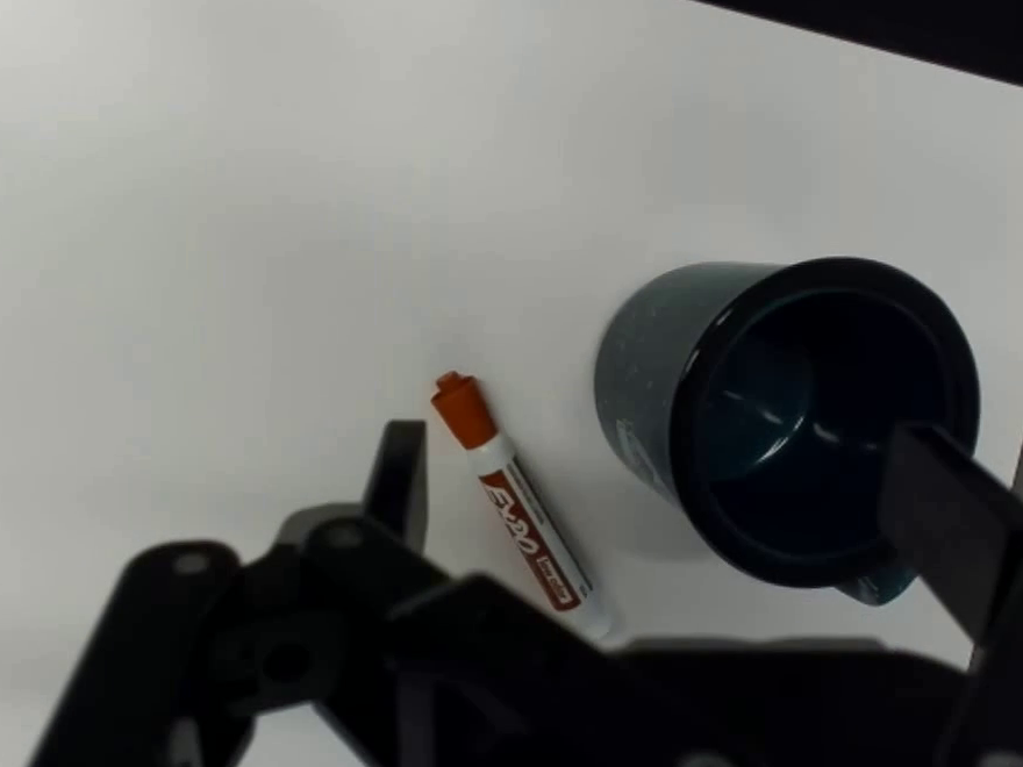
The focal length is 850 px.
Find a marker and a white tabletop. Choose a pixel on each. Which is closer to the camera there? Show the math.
Marker: at (535, 522), depth ≈ 32.5 cm
White tabletop: at (1022, 128), depth ≈ 35.8 cm
Compare the depths: 32.5 < 35.8
Answer: marker
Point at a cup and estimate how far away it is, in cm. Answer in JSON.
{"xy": [648, 366], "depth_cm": 27.7}
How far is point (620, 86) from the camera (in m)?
0.323
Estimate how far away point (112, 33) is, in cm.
28.8
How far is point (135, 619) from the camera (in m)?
0.097
